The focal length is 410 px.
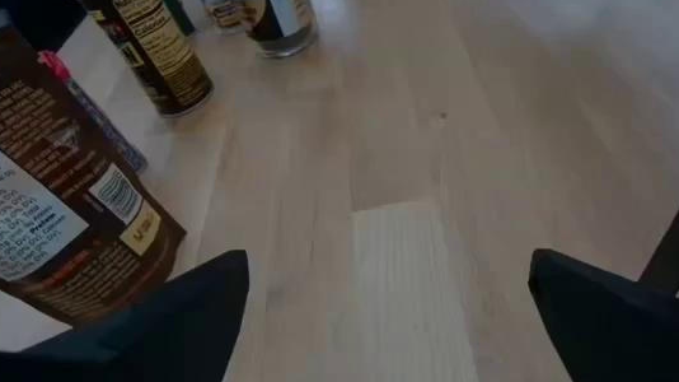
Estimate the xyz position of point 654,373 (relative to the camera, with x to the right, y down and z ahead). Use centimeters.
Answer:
(5.3, 3.1, 6.7)

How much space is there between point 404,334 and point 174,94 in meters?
0.243

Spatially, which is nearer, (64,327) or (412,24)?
(64,327)

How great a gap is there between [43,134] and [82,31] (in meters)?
0.436

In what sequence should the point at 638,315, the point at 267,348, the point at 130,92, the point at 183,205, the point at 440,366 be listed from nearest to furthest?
the point at 638,315 → the point at 440,366 → the point at 267,348 → the point at 183,205 → the point at 130,92

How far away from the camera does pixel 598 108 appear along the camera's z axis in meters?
0.221

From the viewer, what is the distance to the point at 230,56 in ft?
1.198

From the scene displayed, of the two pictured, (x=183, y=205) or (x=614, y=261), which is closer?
(x=614, y=261)

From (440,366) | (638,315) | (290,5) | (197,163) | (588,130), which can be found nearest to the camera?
(638,315)

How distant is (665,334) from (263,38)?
0.319m

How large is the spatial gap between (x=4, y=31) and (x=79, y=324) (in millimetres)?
131

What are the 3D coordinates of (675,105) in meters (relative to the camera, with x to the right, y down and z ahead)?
(0.175, -0.045, 0.209)

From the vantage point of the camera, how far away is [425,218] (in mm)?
203

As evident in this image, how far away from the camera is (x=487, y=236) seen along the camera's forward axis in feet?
0.616

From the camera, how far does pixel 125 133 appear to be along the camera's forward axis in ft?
1.072

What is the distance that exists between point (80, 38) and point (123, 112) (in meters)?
0.223

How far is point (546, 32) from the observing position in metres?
0.276

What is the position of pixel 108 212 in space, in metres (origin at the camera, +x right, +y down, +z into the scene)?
(-0.103, 0.009, 0.186)

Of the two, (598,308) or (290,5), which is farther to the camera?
(290,5)

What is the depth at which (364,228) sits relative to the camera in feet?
0.683

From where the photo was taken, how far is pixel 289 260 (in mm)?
207

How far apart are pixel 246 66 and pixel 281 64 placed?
3.3cm

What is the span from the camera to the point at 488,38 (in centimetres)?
28.7
